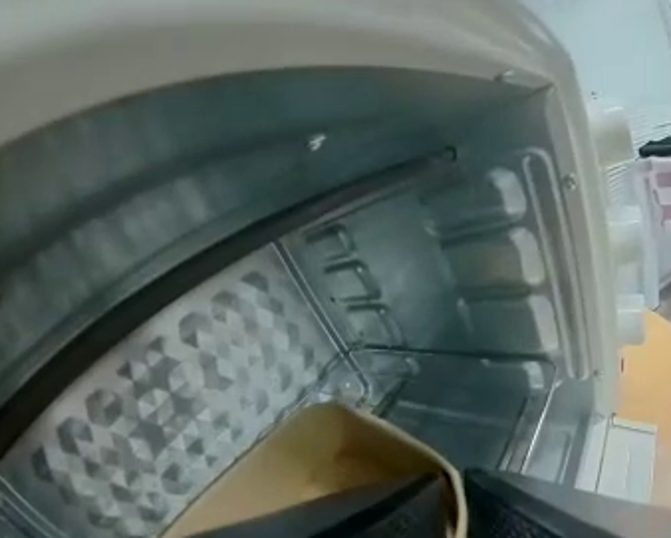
Query: Relative to the camera, is the point at (505, 423) nearer than the point at (483, 263)?
Result: no
Query: Which is the far one, the point at (455, 423) or the point at (479, 161)?
Result: the point at (455, 423)
Query: Depth-wise, how much farther is the point at (280, 384) than the point at (576, 358)? [meters]
Result: approx. 0.141 m
Query: Distance of the point at (255, 342) from the lens? [meters]
Result: approx. 0.263 m
Query: How much is the distance from the point at (479, 161) to the point at (576, 358)? [meters]
Result: approx. 0.128 m
